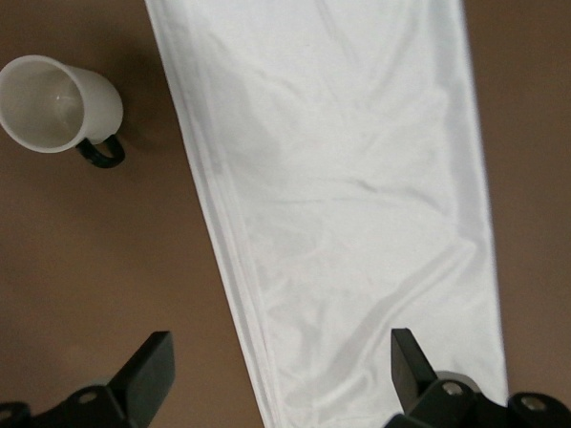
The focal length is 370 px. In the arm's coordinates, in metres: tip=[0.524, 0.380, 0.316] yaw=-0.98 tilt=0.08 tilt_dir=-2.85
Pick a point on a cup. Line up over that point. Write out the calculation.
Cup: at (58, 107)
Spot straight below the gripper: (302, 200)
Gap right in the image ≈ -0.289 m
Gap up in the image ≈ 0.119 m
Image right, in the arm's axes = (cos(yaw), sin(yaw)) = (cos(-0.98), sin(-0.98)) = (0.557, -0.830)
Image up, in the arm's axes = (-sin(yaw), cos(yaw)) = (0.830, 0.557)
Move = gap right · image right + gap up · image up = -0.289 · (0.557, -0.830) + 0.119 · (0.830, 0.557) = (-0.062, 0.306) m
Goal = tip + move = (0.524, 0.380) + (-0.062, 0.306) = (0.462, 0.686) m
Length of the move = √((-0.062)² + 0.306²) = 0.312 m
Lined up before the move (within 0.02 m)? 0.312 ≥ 0.02, so no
